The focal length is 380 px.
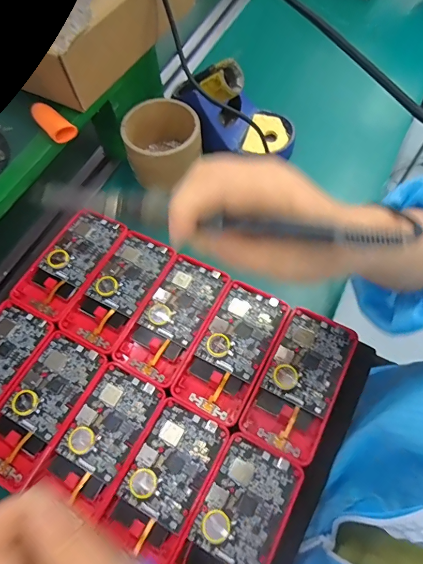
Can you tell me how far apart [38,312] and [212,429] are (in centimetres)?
19.7

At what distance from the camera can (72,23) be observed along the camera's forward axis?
41.4 centimetres

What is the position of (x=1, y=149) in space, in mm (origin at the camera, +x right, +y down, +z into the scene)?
(-177, -112, 319)

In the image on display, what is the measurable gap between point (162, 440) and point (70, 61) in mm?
320

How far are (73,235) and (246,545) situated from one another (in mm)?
320

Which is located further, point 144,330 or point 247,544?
point 144,330

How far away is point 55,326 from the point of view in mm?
355

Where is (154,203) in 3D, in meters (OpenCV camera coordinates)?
(-0.032, -0.043, 0.209)

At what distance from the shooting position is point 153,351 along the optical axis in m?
0.342

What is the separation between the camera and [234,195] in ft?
0.618

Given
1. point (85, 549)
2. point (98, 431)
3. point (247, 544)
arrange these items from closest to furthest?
1. point (85, 549)
2. point (247, 544)
3. point (98, 431)

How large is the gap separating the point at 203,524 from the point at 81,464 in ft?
0.346

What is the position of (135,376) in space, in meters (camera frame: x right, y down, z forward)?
(-0.066, 0.082, 0.331)

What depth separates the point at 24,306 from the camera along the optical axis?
14.30 inches

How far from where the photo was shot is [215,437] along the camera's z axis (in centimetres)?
30.8

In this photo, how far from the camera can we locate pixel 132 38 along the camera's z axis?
36.4 cm

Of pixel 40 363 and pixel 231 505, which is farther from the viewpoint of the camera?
pixel 40 363

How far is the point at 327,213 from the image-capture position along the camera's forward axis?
20.1 cm

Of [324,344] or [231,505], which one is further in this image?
[324,344]

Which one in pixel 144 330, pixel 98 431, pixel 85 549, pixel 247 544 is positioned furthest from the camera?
pixel 144 330

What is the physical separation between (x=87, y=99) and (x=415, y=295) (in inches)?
12.71

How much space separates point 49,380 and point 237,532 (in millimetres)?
196

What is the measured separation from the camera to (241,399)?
31.9cm
